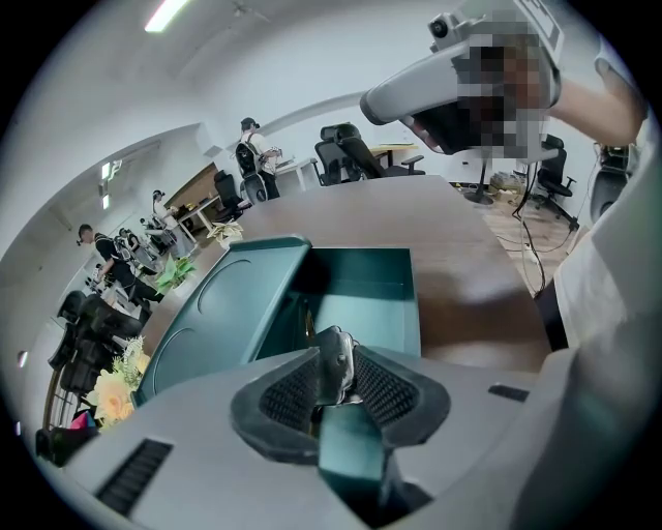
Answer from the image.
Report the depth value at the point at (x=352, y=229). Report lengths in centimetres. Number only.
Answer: 30.7
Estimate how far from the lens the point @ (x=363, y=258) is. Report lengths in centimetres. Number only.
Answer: 16.9
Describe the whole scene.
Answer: A gripper with black, textured jaws is in front of an open green box with its lid leaning to the left, on a brown table. Someone on the right is holding up a grey and white device, and flowers and leaves can be seen on the left. In the background, several people stand in a white-walled room with black office chairs and desks.
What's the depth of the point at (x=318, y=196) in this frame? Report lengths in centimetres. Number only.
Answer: 51.9
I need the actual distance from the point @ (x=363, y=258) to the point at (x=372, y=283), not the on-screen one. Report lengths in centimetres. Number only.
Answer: 4.1
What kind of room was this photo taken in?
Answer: A large office or workshop-like room
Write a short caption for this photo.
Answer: Gripper over a green box on a table
